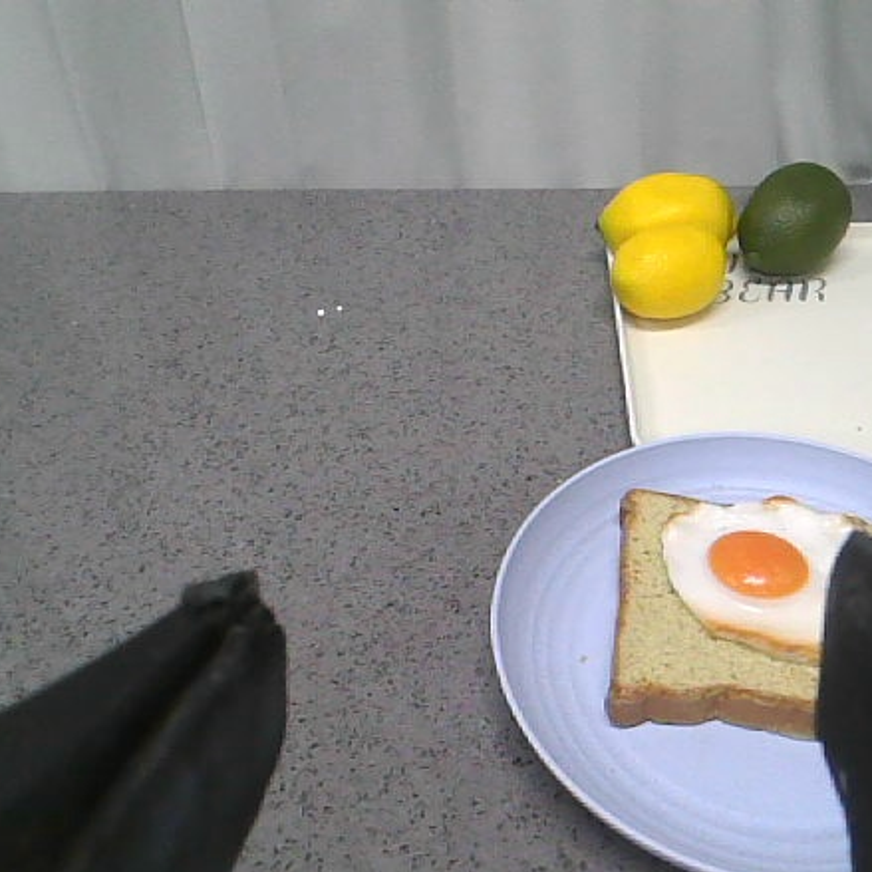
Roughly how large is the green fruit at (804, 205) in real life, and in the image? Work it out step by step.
True span ≈ 7.6 cm
Edges: (761, 270), (828, 169)
Span in pixels = √((828 - 761)² + (270 - 169)²) = 121 px
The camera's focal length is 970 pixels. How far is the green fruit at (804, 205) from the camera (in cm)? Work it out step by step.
Depth = focal length × true span / span in pixels = 970 × 7.6 / 121 = 60.9 cm
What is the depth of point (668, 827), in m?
0.34
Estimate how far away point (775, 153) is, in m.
0.77
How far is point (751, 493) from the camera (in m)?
0.47
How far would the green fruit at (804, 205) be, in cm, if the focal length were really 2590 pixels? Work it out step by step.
Depth = focal length × true span / span in pixels = 2590 × 7.6 / 121 = 162.7 cm
